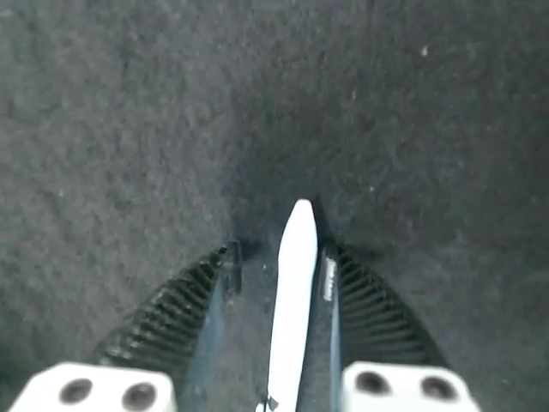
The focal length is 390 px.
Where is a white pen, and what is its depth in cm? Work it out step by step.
Pixel: (295, 283)
Endpoints: (275, 304), (309, 307)
Apparent size = √((309 − 275)² + (307 − 304)²) = 34 px
Real size ≈ 1.1 cm
Distance from the camera = focal length × real size / apparent size = 390 × 1.1 / 34 = 12.6 cm
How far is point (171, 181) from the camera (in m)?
0.11
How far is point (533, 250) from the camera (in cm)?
11.5
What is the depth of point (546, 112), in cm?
9.7
